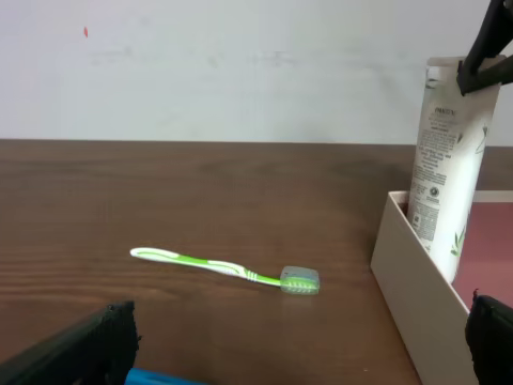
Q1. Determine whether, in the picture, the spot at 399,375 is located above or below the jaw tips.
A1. Below.

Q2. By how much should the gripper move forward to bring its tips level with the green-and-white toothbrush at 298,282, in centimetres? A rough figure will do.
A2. 18 cm.

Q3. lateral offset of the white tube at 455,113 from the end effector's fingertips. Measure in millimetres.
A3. Right by 115 mm.

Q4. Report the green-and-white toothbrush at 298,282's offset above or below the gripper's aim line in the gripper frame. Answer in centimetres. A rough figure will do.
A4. Down by 14 cm.

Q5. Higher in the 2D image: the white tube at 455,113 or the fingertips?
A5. The white tube at 455,113.

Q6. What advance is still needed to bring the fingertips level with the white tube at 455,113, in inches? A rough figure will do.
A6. 7 in.

